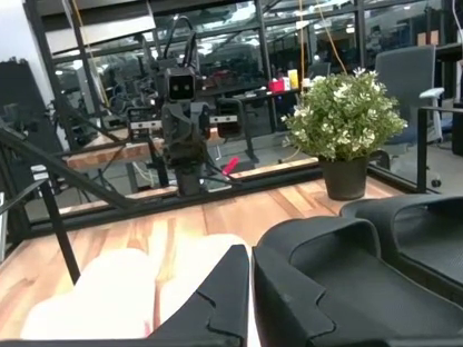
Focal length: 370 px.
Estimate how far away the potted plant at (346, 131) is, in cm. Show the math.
Real size: about 15.2 cm
Opposite edges: (313, 155), (393, 99)
Apparent size = sqrt((393 - 313)^2 + (155 - 99)^2) = 98 px
Distance = focal length * real size / apparent size = 370 * 15.2 / 98 = 57.4 cm
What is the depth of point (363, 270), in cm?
33.4
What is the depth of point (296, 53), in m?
4.56
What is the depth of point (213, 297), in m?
0.07
